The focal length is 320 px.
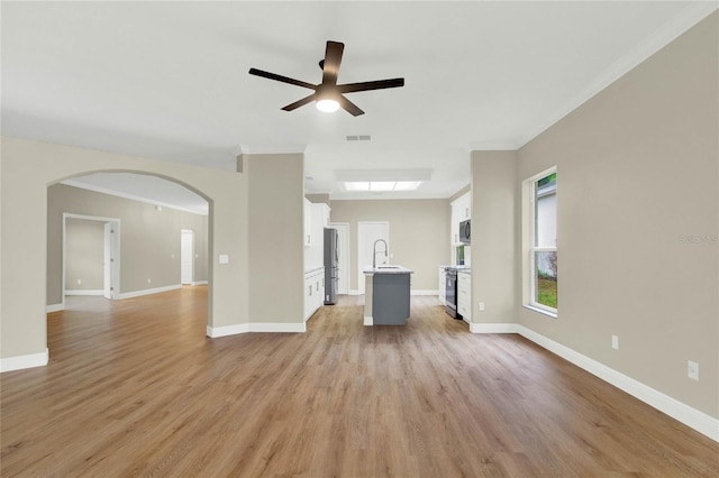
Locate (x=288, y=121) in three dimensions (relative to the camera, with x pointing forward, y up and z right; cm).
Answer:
(401, 147, -89)

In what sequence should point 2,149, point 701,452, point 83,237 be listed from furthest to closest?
point 83,237 > point 2,149 > point 701,452

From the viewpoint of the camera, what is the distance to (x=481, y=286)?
4.80m

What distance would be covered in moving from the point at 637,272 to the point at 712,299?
582mm

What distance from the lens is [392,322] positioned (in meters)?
5.38

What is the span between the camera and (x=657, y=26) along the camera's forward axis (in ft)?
7.72

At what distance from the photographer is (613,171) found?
9.63 ft

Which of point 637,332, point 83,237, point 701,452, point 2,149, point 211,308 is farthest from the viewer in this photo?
point 83,237

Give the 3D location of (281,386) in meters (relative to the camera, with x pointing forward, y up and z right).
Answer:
(2.92, -1.35, -0.71)

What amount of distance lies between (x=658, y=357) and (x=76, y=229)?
13.1m

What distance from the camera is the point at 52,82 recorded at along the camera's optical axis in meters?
3.09

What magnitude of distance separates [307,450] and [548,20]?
10.9ft

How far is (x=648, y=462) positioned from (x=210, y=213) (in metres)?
5.08

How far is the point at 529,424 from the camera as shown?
2.25 meters

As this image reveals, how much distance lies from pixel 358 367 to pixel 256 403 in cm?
115

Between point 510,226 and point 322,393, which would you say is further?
point 510,226

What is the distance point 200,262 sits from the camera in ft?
41.2

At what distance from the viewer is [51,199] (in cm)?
670

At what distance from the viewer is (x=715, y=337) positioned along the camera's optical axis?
81.3 inches

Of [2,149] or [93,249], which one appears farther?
[93,249]

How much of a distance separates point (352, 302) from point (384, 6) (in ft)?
21.3

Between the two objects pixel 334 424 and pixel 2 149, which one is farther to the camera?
pixel 2 149

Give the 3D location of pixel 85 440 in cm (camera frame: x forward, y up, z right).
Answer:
(210, -132, -179)
